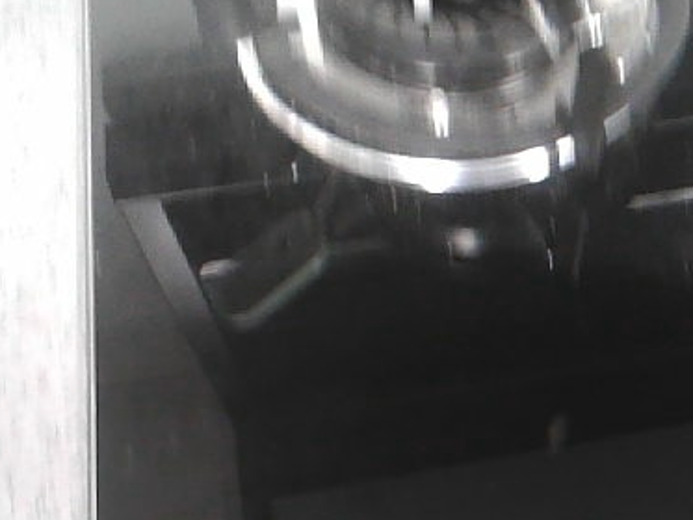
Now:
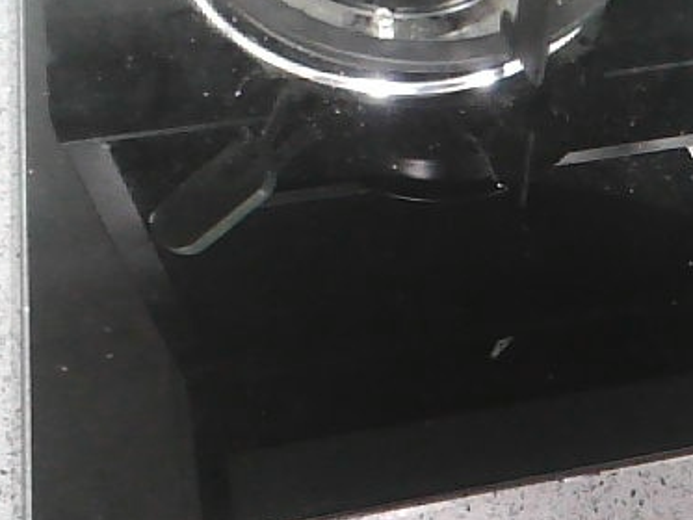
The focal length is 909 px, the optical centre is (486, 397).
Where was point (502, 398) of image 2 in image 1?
[558, 476]
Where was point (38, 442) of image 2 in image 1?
out of view
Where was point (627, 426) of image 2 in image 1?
[684, 504]
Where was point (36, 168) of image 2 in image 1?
[103, 250]
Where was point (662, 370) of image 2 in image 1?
out of view
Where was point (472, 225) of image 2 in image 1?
[526, 300]
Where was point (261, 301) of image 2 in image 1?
[319, 380]
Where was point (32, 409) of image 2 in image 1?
[98, 490]
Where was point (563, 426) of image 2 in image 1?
[620, 504]
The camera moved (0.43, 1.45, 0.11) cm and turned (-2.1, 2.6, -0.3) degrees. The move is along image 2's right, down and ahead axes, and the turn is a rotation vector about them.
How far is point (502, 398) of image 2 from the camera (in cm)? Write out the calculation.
Same point in image 1: (558, 476)
Lens distortion: small
Corrected for the turn = (558, 476) rotated by (2.1, -2.6, 0.3) degrees = (516, 443)
Parallax in y = 443 - 398 = 45 px
Pixels from centre = 443 - 397 = 46 px
Depth = (focal length * move down - pixels from centre * move ahead) / parallax = (909 * 1.45 - 46 * 0.11) / 45 = (1318.05 - 5.06) / 45 = 1312.99 / 45 = 29.2 cm
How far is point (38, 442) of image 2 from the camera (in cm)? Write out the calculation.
Same point in image 1: out of view, so can't triangulate
Estimated depth ~ 27.7 cm
